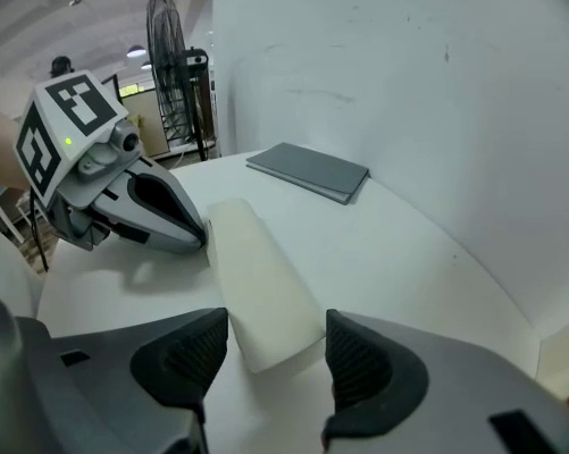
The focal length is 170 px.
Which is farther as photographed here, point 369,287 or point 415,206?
point 415,206

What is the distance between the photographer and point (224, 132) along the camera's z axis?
124.2 cm

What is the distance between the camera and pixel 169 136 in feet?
6.847

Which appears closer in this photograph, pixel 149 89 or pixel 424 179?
pixel 424 179

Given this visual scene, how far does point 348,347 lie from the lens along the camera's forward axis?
6.8 cm

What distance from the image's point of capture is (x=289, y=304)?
4.80 inches

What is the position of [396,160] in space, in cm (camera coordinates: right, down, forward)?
(21.4, -12.4, 28.3)

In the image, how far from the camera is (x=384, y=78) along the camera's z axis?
0.234 m

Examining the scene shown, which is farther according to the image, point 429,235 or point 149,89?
point 149,89

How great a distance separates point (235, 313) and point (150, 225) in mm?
100

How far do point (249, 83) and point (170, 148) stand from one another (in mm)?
2236

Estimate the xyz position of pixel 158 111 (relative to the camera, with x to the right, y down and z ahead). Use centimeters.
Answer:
(-163.6, -151.8, 166.5)

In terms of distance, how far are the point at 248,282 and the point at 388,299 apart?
148mm

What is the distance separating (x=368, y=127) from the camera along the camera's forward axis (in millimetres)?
306

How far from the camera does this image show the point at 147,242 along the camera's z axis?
5.04 inches

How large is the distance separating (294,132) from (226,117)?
2.879 ft

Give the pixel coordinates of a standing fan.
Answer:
(165, 59)

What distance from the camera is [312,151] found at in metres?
0.383
